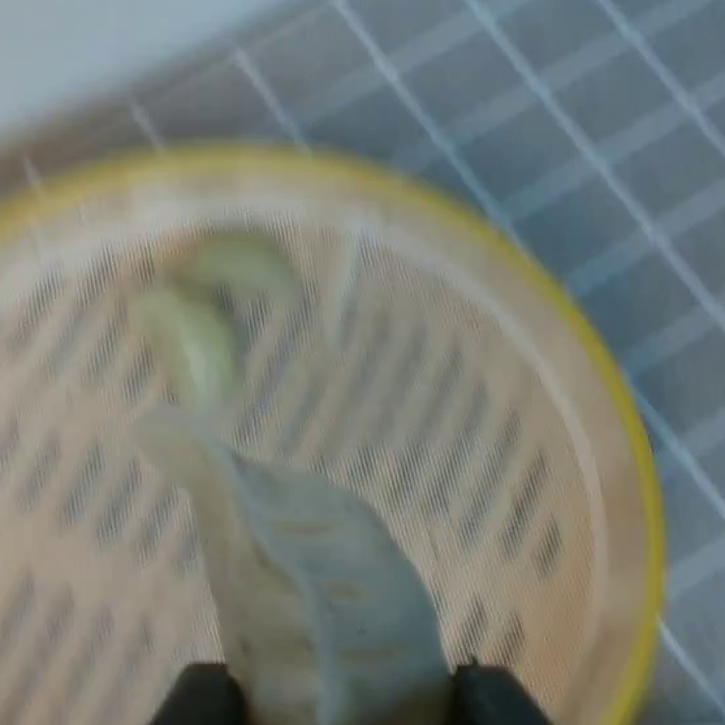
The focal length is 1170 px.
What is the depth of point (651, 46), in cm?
47.0
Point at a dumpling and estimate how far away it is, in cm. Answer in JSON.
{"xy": [318, 590], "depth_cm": 11.0}
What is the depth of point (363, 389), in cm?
39.3
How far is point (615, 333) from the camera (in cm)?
43.8
